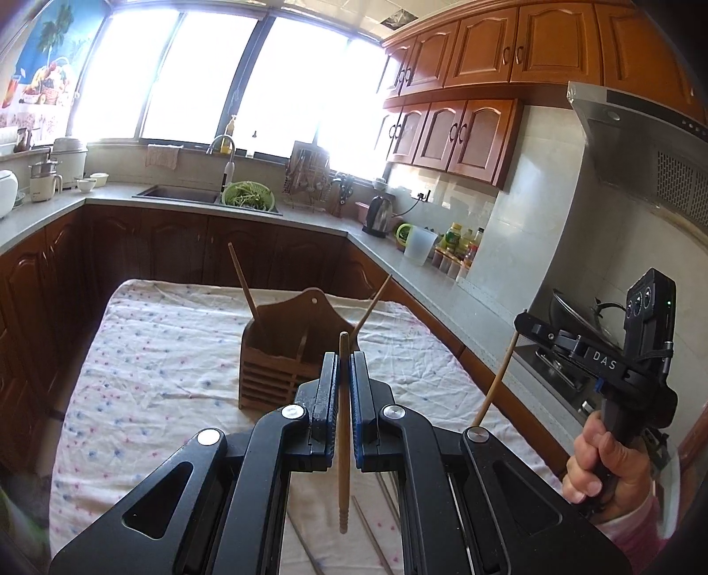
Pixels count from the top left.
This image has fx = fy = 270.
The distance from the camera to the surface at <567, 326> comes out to 0.6 metres.
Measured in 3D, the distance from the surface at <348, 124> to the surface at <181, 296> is 1.9 metres.
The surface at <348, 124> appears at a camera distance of 1.8 metres.
